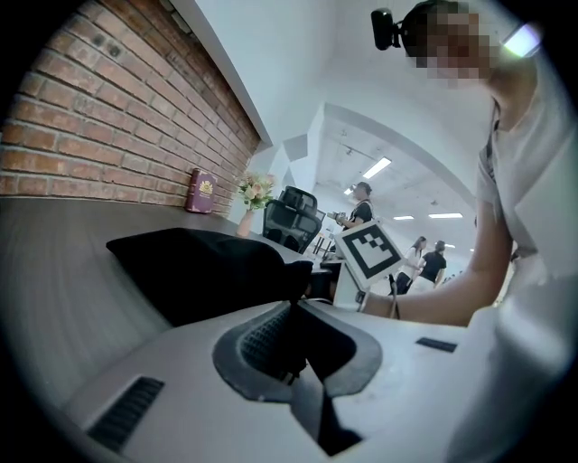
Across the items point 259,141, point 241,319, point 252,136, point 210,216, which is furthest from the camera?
point 259,141

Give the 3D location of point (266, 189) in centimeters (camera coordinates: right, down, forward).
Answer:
(-10.4, -18.2, 55.9)

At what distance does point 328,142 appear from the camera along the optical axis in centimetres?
292.3

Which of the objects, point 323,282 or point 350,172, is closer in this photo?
point 323,282

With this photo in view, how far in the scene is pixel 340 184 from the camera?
15.362 ft

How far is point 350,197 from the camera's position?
4686 millimetres

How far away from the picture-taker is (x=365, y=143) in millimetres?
2395

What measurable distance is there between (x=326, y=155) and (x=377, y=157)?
1.394 m

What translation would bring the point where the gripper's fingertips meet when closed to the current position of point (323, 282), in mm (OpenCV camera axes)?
(25, -2, 23)

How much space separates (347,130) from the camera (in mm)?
2278

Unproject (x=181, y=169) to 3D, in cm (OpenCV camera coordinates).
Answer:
(-52.7, -30.3, 51.8)

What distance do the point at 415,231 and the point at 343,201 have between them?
126.71 inches

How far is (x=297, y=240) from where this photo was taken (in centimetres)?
113.9

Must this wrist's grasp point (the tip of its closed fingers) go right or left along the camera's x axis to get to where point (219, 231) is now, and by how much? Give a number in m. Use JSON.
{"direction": "left", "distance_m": 0.321}

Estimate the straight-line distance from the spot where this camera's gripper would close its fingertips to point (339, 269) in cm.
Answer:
4.7

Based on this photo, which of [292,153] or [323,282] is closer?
[323,282]

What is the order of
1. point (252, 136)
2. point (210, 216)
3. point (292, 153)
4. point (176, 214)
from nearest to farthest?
point (176, 214) < point (210, 216) < point (252, 136) < point (292, 153)

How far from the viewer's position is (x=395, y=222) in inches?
177.54

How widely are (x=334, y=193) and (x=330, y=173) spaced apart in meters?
0.764

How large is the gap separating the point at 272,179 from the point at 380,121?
4.484 feet

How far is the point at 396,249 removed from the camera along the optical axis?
12.7 centimetres

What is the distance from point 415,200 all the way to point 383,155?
2133mm

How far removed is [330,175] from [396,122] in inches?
150.71

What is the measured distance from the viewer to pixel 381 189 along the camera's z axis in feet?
12.798

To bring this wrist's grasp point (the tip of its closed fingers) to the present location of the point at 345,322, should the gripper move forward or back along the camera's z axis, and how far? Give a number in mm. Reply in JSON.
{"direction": "back", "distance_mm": 37}

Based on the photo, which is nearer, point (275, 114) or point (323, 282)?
point (323, 282)

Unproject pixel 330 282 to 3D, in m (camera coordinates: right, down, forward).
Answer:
(0.040, 0.052, 0.134)
